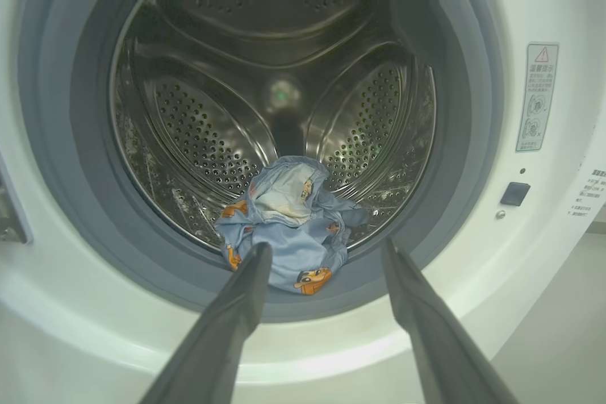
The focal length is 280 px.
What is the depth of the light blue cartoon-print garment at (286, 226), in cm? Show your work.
True span ≈ 13.7 cm
Opposite edges: (247, 187), (334, 274)
Apparent span = √((334 − 247)² + (274 − 187)²) = 123 px
Depth = focal length × true span / apparent span = 280 × 13.7 / 123 = 31.2 cm
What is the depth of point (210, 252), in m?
0.298
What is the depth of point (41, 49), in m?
0.135
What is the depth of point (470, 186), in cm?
23.0
